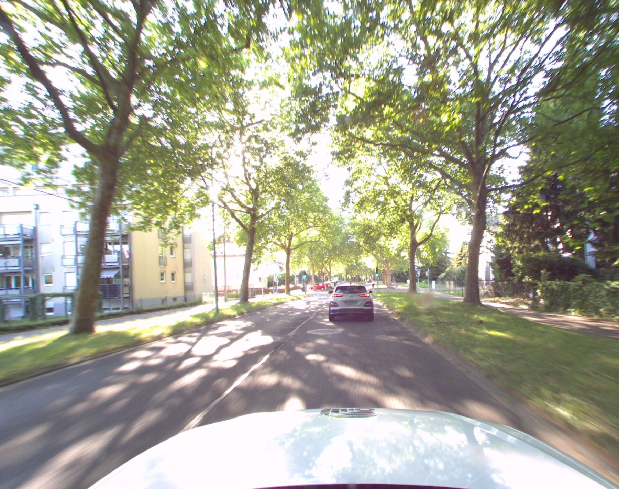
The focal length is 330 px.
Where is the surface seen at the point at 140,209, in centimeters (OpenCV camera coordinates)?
(-778, -152, 1683)

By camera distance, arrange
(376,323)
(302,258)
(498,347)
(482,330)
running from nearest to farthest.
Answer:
1. (498,347)
2. (482,330)
3. (376,323)
4. (302,258)

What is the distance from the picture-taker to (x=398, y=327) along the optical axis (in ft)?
35.4

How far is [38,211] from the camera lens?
3319 cm

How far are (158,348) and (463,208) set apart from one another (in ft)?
76.7

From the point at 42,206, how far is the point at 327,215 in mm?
26938

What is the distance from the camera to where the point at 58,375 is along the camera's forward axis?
614 centimetres

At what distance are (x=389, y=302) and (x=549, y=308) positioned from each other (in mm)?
8841

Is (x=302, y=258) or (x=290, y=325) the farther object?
(x=302, y=258)

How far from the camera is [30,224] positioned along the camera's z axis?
33.5 m

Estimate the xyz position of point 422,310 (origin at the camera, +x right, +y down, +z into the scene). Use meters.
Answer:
(4.96, 2.86, 13.91)

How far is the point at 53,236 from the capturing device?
32.7 metres

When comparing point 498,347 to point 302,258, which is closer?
point 498,347

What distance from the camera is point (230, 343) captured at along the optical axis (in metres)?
8.99

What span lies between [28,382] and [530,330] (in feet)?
35.9

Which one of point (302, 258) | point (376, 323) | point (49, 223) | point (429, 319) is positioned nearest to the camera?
point (429, 319)

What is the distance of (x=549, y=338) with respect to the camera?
6.78m

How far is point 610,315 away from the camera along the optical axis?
12.6 m

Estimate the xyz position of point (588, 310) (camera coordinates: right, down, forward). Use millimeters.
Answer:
(12838, 2934, 13829)

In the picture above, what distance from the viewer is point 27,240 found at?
32.7 m

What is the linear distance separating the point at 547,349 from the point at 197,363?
6.70 meters

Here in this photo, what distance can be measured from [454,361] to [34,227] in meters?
38.5

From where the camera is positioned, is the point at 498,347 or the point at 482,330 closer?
the point at 498,347
